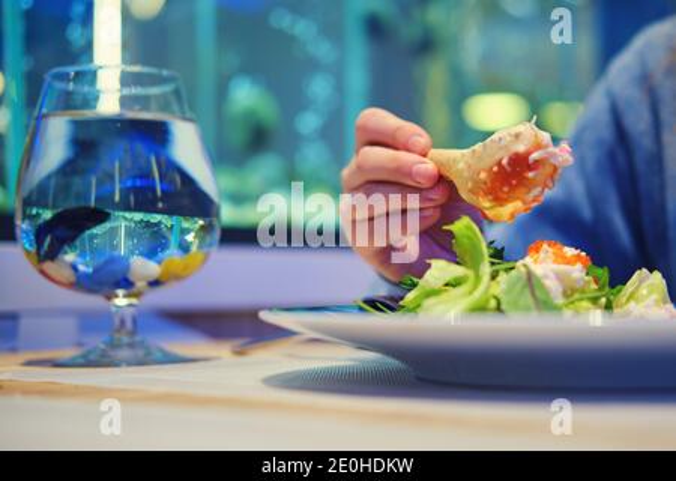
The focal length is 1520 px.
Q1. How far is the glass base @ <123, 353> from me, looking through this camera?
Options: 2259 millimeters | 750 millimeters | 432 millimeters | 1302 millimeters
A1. 750 millimeters

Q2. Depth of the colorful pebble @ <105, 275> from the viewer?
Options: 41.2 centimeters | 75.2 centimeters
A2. 75.2 centimeters

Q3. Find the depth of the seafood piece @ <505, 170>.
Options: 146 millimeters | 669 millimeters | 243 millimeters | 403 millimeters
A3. 669 millimeters

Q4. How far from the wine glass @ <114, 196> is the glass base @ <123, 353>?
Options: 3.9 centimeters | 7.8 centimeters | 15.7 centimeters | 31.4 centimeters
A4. 7.8 centimeters

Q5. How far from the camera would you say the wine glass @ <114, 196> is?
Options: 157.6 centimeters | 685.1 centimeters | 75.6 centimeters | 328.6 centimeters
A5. 75.6 centimeters

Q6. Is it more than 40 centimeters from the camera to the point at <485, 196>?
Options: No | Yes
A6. Yes

